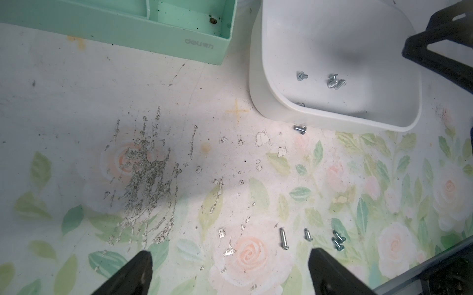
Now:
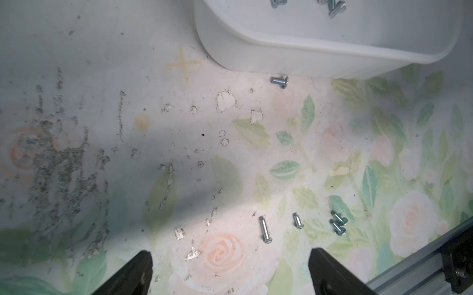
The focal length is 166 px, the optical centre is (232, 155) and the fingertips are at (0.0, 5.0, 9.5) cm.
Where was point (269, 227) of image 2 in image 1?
[286, 237]
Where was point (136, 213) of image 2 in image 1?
[193, 213]
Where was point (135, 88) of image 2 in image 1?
[204, 124]
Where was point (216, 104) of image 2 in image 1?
[255, 140]
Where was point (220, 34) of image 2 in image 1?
[266, 95]
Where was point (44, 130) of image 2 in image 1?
[143, 146]
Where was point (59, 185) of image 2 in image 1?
[145, 186]
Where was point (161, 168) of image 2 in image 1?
[215, 182]
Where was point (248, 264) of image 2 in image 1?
[269, 266]
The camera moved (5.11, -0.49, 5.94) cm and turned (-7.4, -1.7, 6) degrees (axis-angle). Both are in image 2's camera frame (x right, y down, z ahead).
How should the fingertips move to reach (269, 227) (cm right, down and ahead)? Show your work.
Match in image 1: (286, 237)
Lens distortion: small
With the camera's turn undone = (286, 237) rotated by (7.4, 1.7, -6) degrees = (295, 207)
Disparity in x = 295 - 269 = 26 px
Pixels from centre = 295 - 232 = 63 px
Depth = (focal length * move right - pixels from centre * move ahead) / disparity = (166 * 5.11 - 63 * 5.94) / 26 = (848.26 - 374.22) / 26 = 474.04 / 26 = 18.2 cm
Right of the camera: about 4.0 cm
Down from the camera: about 7.3 cm
From the fingertips = (right, down, depth) - fingertips = (4.0, 7.3, 18.2) - (0.0, 5.0, 9.5) = (4.0, 2.3, 8.7) cm
Between the fingers? no
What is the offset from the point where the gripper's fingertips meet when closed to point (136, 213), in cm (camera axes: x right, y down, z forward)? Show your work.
Match in image 1: (193, 213)
Lens distortion: small
With the camera's turn undone = (193, 213) rotated by (7.4, 1.7, -6) degrees = (204, 193)
Disparity in x = 204 - 136 = 68 px
Pixels from centre = 204 - 232 = -28 px
Depth = (focal length * move right - pixels from centre * move ahead) / disparity = (166 * 5.11 - (-28) * 5.94) / 68 = (848.26 - (-166.32)) / 68 = 1014.58 / 68 = 14.9 cm
Right of the camera: about -8.6 cm
Down from the camera: about 4.8 cm
From the fingertips = (right, down, depth) - fingertips = (-8.6, 4.8, 14.9) - (0.0, 5.0, 9.5) = (-8.6, -0.2, 5.4) cm
Between the fingers? no
